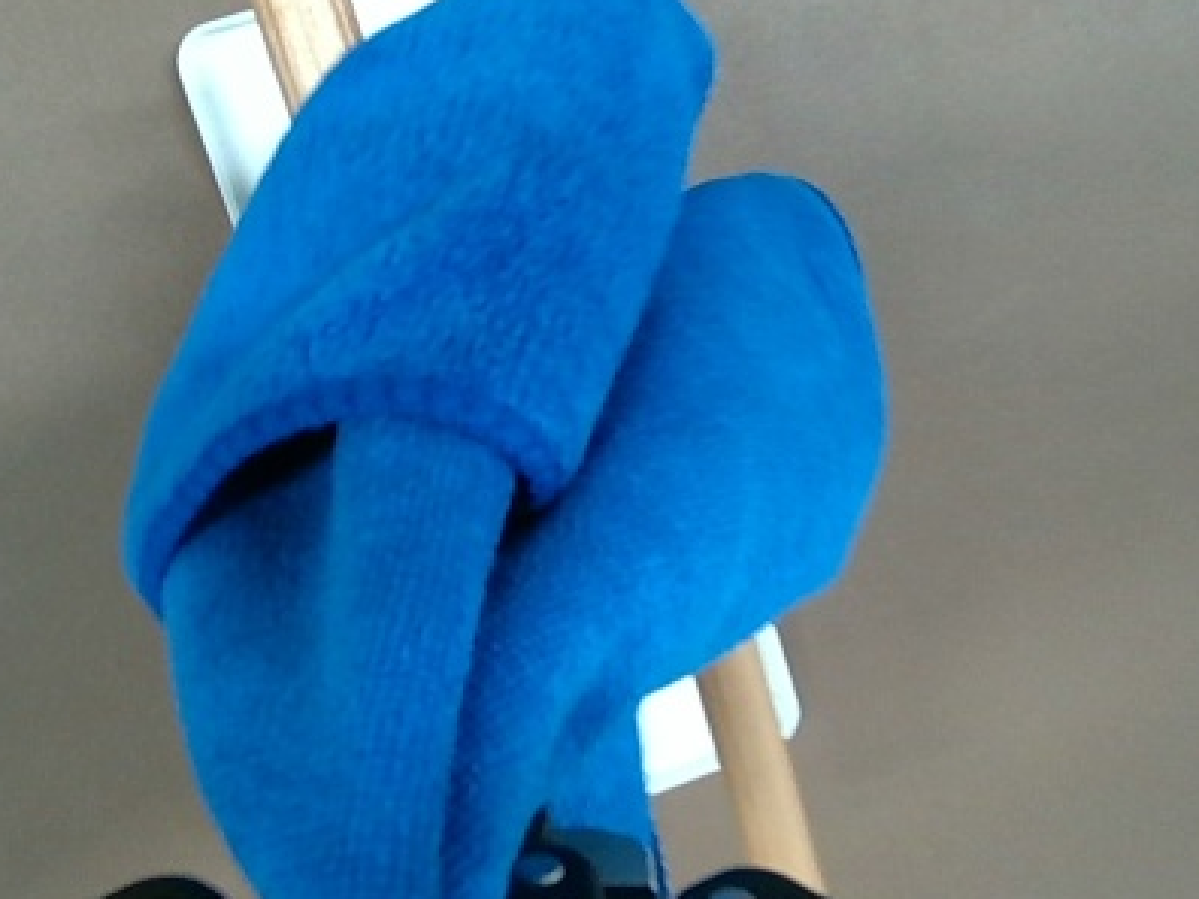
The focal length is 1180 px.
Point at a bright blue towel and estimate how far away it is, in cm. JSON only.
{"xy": [516, 422], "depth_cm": 12.2}
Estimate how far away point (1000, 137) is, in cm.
34.1
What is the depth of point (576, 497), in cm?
13.2
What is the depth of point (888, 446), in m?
0.346
